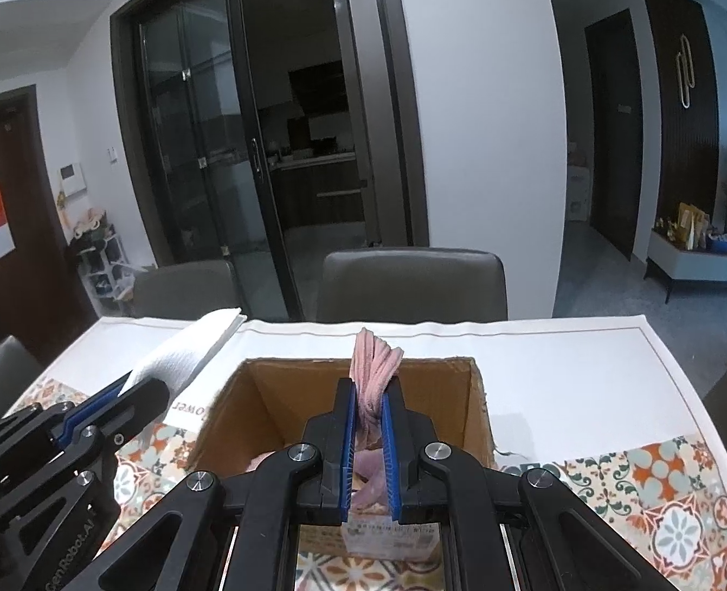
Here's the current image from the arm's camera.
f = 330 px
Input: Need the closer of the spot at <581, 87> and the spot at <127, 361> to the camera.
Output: spot at <127, 361>
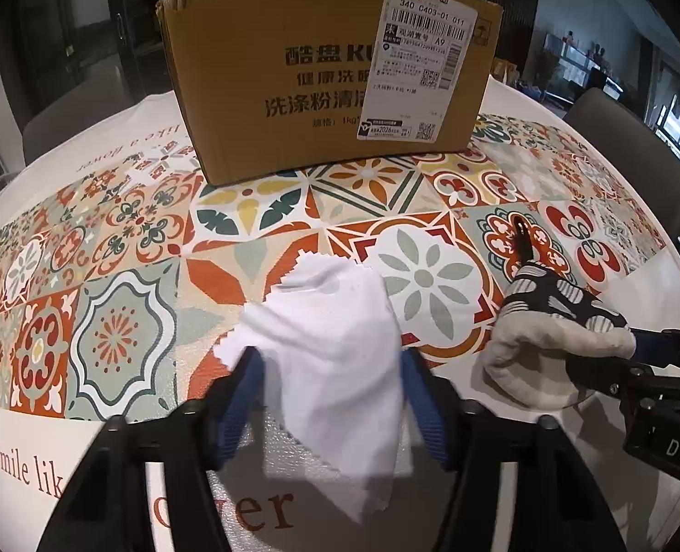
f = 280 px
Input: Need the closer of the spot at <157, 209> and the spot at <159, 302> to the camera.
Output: spot at <159, 302>
